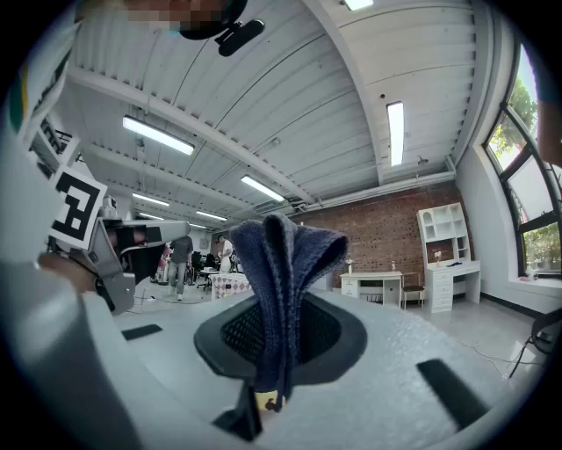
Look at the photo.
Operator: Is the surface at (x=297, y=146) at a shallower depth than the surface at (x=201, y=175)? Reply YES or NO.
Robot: YES.
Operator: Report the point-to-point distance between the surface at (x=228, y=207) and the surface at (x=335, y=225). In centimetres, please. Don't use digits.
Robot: Three hundred seventy-five centimetres.
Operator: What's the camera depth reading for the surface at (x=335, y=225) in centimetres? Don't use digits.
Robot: Three hundred fifty-four centimetres.
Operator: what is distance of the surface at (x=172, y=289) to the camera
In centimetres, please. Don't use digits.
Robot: Two hundred fifty-five centimetres.
